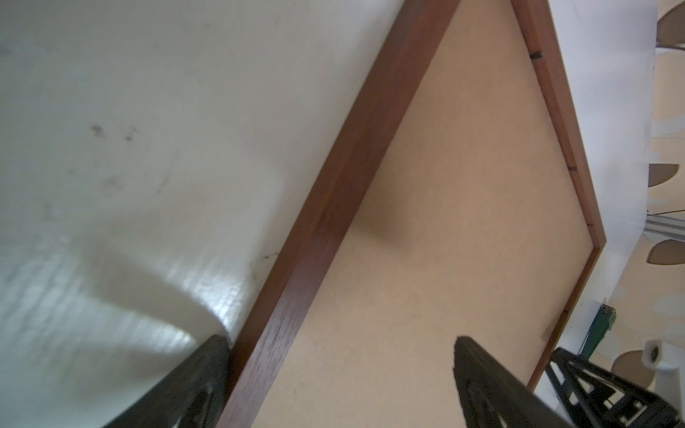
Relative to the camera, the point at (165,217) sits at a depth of 3 in.
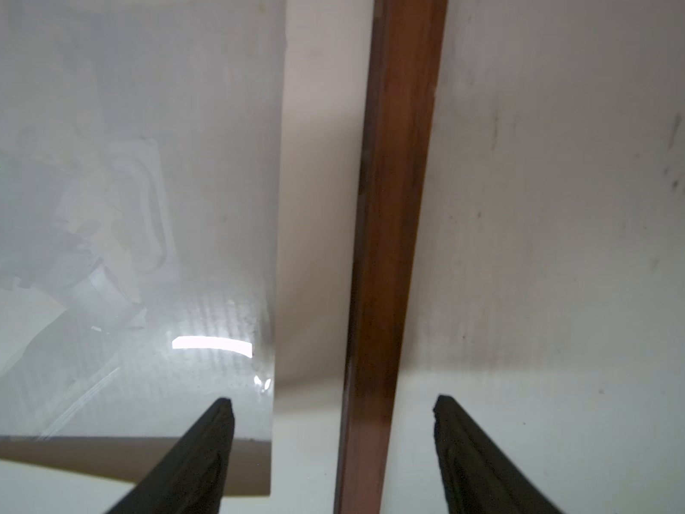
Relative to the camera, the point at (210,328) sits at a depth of 4 in.
